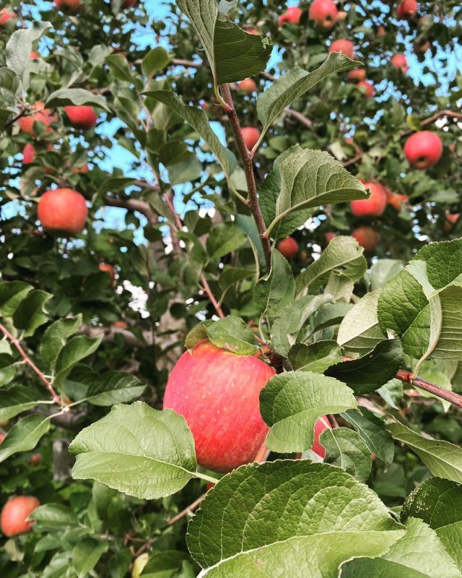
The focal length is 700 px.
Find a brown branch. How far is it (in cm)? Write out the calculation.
Pixel: (248, 173)
Opposite edges: (225, 84), (270, 268)
Span in the image = sqrt((270 - 225)^2 + (268 - 84)^2) = 189 px
Actual span: about 11.5 cm
Depth = focal length * actual span / span in the image = 700 * 11.5 / 189 = 42.6 cm
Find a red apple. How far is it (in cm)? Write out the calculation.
Pixel: (220, 403)
Opposite edges: (203, 339), (236, 467)
Span in the image = sqrt((236 - 203)^2 + (467 - 339)^2) = 132 px
Actual span: about 8.9 cm
Depth = focal length * actual span / span in the image = 700 * 8.9 / 132 = 47.2 cm
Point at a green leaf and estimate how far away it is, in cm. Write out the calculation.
Pixel: (137, 451)
Opposite edges: (69, 448), (195, 455)
Span in the image = sqrt((195 - 69)^2 + (455 - 448)^2) = 126 px
Actual span: about 6.8 cm
Depth = focal length * actual span / span in the image = 700 * 6.8 / 126 = 37.8 cm
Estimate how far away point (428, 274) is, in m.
0.387
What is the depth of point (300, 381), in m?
0.377
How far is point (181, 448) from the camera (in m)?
0.382
